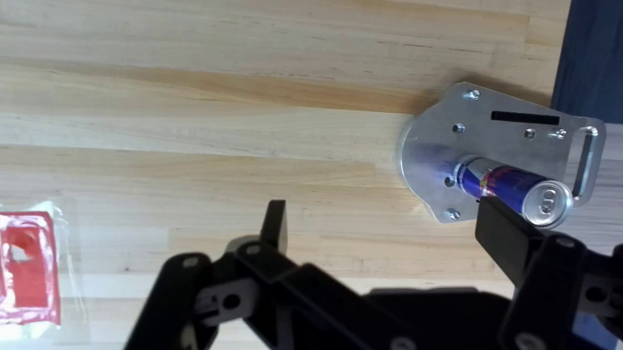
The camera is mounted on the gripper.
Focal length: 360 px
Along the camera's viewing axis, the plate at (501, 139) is 46.8 cm out.
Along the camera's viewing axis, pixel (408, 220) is 49.7 cm out.
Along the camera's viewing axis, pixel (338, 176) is 47.2 cm out.
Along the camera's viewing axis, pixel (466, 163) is 46.3 cm out.
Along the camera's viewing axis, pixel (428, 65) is 45.7 cm out.
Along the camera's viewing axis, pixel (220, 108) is 44.0 cm out.
